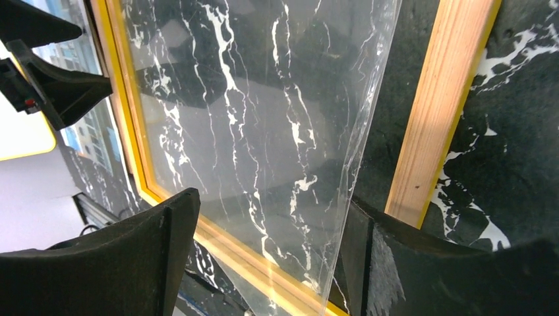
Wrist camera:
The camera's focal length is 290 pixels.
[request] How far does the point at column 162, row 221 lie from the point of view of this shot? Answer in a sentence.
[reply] From the viewpoint of this photo, the point at column 162, row 221 is 4.0 inches away.
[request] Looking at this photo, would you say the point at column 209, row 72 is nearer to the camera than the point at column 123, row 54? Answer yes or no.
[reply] yes
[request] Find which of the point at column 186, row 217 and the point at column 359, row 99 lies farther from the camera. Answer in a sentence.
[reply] For the point at column 186, row 217 versus the point at column 359, row 99, the deeper object is the point at column 359, row 99.
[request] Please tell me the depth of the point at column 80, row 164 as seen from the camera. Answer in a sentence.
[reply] Looking through the camera, the point at column 80, row 164 is about 25.0 inches away.
